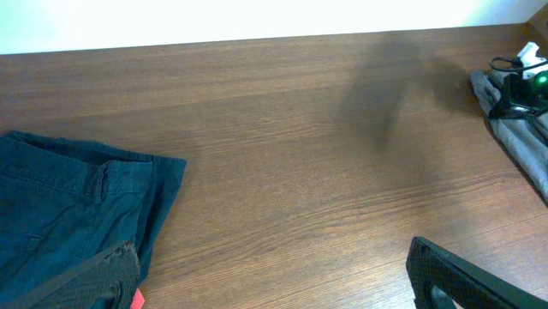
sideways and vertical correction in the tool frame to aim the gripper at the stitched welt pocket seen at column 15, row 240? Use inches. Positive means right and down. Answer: [-10.4, 5.2]
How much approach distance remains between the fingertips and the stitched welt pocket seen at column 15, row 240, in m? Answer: 0.144
